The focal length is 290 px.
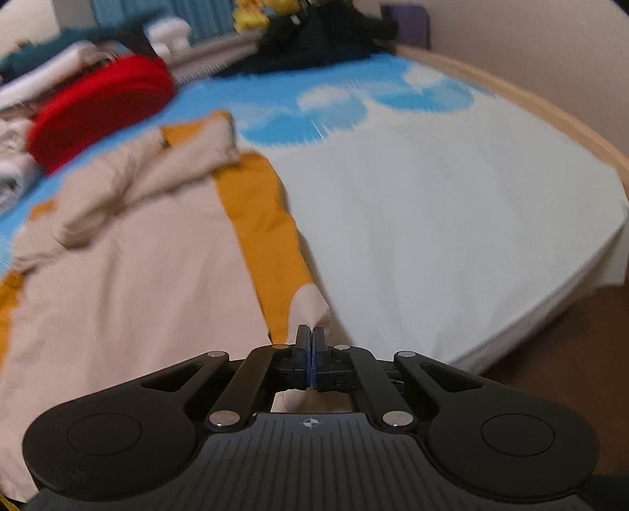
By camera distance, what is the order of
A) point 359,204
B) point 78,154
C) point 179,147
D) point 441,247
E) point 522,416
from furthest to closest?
point 78,154
point 179,147
point 359,204
point 441,247
point 522,416

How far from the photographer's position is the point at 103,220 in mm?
375

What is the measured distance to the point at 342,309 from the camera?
0.252 m

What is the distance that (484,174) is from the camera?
35.1cm

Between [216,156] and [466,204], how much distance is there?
0.362 m

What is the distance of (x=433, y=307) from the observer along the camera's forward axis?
239 mm

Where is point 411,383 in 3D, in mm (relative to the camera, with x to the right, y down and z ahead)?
(28, 34, 76)

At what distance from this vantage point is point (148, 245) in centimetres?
32.8

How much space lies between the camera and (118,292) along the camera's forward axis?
11.36 inches

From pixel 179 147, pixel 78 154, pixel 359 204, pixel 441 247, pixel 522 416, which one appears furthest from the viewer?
pixel 78 154

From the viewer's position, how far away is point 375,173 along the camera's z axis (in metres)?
0.377

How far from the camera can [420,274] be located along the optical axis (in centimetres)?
26.3

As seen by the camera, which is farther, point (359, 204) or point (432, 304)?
point (359, 204)

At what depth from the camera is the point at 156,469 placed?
37mm

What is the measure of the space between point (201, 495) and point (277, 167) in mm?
426

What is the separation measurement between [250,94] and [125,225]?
551mm

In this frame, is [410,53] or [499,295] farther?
[410,53]

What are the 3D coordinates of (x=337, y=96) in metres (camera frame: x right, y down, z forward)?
(0.056, -0.383, 0.598)

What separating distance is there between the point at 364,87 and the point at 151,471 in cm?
76.7

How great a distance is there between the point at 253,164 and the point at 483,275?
1.090 ft

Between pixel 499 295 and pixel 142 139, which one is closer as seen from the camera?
pixel 499 295

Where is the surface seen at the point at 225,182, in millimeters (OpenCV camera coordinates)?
(-121, -114, 387)

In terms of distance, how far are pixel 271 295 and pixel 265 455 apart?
20.5cm
